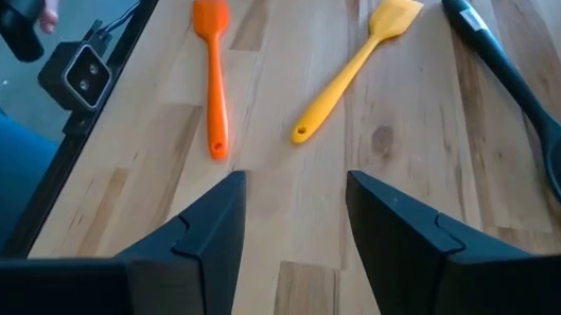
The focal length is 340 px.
Splitting the image with a vertical line between the yellow handle at (323, 103) and the orange spatula at (211, 7), is the orange spatula at (211, 7) in the left or right part?
left
A crop window is centered on the yellow handle at (323, 103). To re-center it on the orange spatula at (211, 7), which way should it slide, right or left?
left
